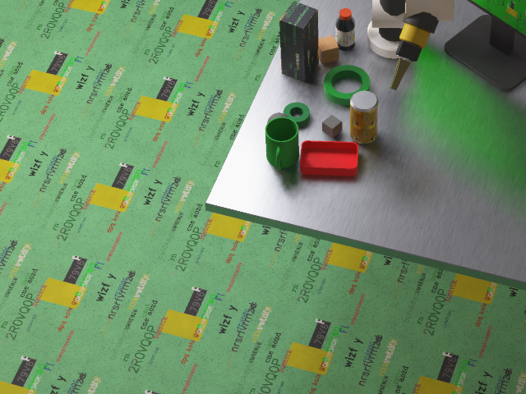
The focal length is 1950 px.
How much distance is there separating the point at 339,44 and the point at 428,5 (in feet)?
1.461

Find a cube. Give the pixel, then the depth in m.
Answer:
(328, 49), 4.754 m

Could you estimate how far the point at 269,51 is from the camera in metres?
5.736

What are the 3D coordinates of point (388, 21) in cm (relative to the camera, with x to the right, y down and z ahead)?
(30.3, -42.5, 470.8)

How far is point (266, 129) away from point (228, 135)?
0.997 m

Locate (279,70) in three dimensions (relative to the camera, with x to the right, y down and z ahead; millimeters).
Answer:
(39, -312, 4778)

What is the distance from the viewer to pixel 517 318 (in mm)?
5095

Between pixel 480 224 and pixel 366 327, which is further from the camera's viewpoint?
pixel 366 327

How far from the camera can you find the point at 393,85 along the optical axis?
4445mm

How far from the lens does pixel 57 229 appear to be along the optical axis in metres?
5.336

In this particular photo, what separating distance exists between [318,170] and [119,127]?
1.159 m

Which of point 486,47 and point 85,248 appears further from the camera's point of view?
point 85,248

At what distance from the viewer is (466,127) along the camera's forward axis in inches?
182.63

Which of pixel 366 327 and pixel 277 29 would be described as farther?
pixel 277 29

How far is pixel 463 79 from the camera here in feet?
15.546

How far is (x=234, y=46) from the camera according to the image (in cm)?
575.3

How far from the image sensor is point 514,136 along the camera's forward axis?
461.6 cm

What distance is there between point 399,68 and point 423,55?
0.371 metres
